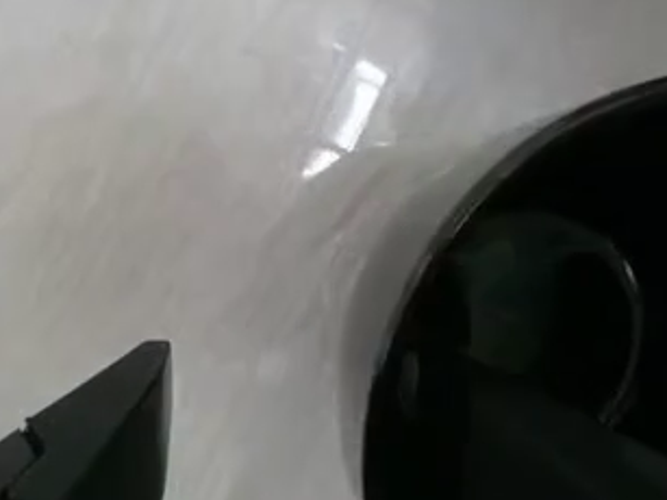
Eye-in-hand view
Camera-to-pixel (635, 359) range, in cm? A rough figure will do. Answer in JSON.
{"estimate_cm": 19}
Camera-to-pixel (240, 344) range, in cm? A rough figure will do. Answer in JSON.
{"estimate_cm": 19}
Camera-to-pixel (268, 338) range, in cm? A rough figure will do. Answer in JSON.
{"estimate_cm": 19}
Camera-to-pixel (240, 135) range, in cm? A rough figure will do. Answer in JSON.
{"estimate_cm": 18}
Camera-to-pixel (635, 494) range, in cm? A rough figure will do. Answer in JSON.
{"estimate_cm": 7}
Camera-to-pixel (452, 64) range, in cm? A rough figure will do. Answer in JSON.
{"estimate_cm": 19}
Need depth of pixel (103, 53) from the camera. Report lengths in cm. A rough figure will do. Answer in JSON.
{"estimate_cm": 17}
